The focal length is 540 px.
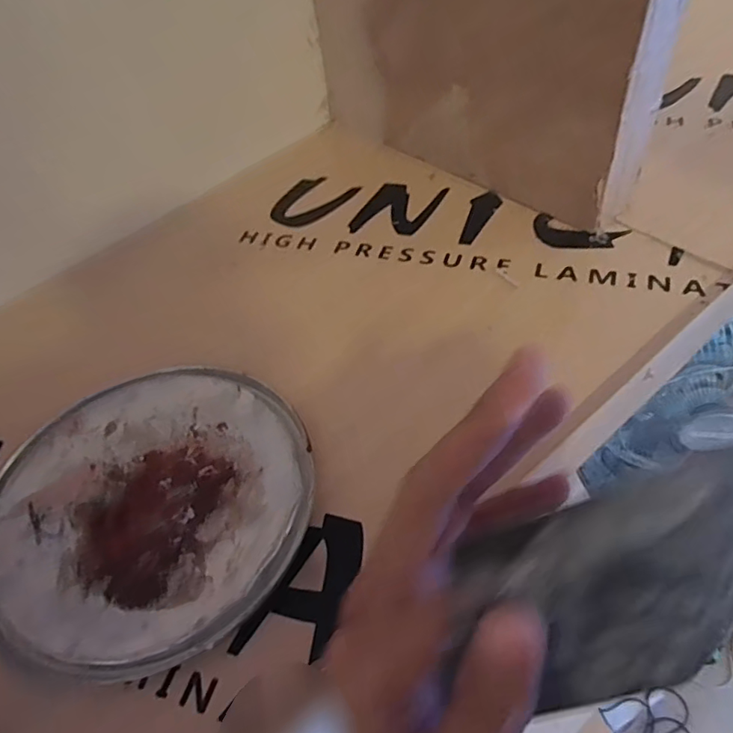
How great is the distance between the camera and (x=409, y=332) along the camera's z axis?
11.58 inches

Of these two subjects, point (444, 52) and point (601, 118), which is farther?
point (444, 52)

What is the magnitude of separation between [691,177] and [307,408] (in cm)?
29.0

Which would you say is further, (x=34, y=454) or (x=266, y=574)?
(x=34, y=454)

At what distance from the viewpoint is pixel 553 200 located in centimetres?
34.1

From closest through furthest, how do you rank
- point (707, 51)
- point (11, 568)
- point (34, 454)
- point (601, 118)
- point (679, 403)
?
point (11, 568)
point (34, 454)
point (601, 118)
point (707, 51)
point (679, 403)

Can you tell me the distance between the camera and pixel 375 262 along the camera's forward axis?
1.113 feet

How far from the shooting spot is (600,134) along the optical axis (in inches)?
11.65

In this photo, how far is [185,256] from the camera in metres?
0.402

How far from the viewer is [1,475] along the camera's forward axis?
10.03 inches

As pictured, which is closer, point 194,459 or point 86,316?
point 194,459

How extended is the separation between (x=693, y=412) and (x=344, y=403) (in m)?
0.963

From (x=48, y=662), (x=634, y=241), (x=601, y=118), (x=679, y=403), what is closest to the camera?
(x=48, y=662)

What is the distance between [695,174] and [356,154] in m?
0.228

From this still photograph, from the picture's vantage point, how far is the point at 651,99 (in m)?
0.292

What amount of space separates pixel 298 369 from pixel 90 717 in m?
0.171

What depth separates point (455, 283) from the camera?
1.043 feet

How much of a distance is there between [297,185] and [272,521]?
26.8cm

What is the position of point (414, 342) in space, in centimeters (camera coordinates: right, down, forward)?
(2.5, -1.2, 28.9)

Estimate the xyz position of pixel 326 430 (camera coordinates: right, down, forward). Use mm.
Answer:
(-19, 31, 250)

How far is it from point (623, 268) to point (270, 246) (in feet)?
0.710

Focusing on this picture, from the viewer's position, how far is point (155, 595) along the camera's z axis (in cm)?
21.1

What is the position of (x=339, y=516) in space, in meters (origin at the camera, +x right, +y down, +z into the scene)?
(-0.012, 0.066, 0.229)
